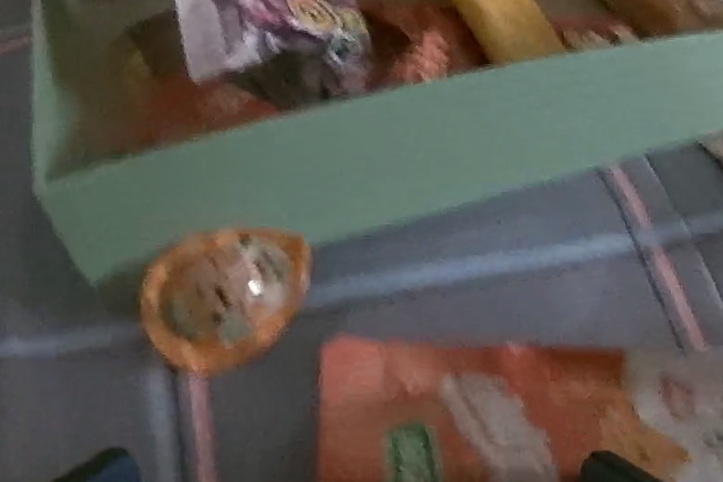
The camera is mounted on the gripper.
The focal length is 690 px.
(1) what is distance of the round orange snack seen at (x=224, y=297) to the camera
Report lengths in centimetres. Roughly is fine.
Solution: Measured from the camera, the round orange snack seen at (x=224, y=297) is 19 cm away.
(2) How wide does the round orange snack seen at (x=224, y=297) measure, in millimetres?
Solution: Side to side, the width of the round orange snack seen at (x=224, y=297) is about 47 mm.
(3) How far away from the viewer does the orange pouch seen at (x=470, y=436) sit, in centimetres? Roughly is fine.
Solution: Seen from the camera, the orange pouch seen at (x=470, y=436) lies at a depth of 17 cm.
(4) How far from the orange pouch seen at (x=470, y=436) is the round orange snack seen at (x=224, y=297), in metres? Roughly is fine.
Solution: The actual distance between the round orange snack seen at (x=224, y=297) and the orange pouch seen at (x=470, y=436) is close to 0.08 m.
